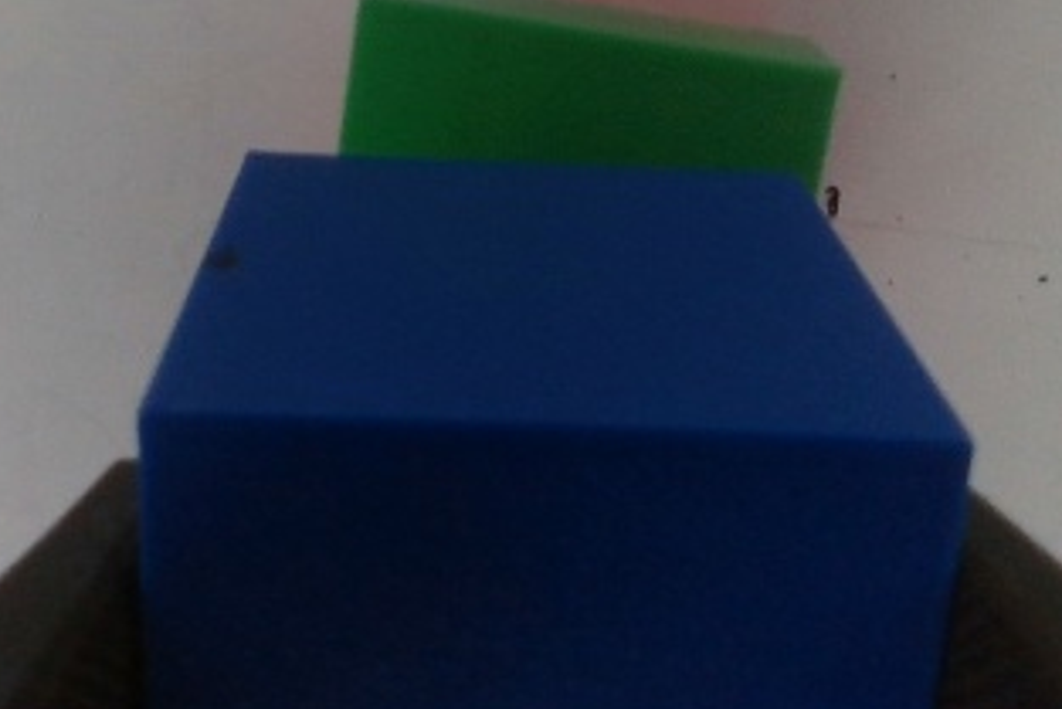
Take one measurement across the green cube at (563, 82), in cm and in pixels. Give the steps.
Real size ≈ 5.9 cm
Edges: (349, 65), (836, 104)
Apparent size = √((836 − 349)² + (104 − 65)²) = 489 px
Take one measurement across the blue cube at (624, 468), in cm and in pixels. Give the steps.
Real size ≈ 5.4 cm
Edges: (140, 468), (968, 468)
Apparent size = 968 − 140 = 828 px
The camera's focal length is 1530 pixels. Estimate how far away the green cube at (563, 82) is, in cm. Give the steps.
Depth = focal length × real size / apparent size = 1530 × 5.9 / 489 = 18.5 cm
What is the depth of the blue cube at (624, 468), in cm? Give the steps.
Depth = focal length × real size / apparent size = 1530 × 5.4 / 828 = 10.0 cm
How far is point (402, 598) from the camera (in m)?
0.10
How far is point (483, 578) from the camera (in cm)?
10.3
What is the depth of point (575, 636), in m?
0.10
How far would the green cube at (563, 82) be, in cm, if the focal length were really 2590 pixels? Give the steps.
Depth = focal length × real size / apparent size = 2590 × 5.9 / 489 = 31.2 cm
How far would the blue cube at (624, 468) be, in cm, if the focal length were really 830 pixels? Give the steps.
Depth = focal length × real size / apparent size = 830 × 5.4 / 828 = 5.4 cm
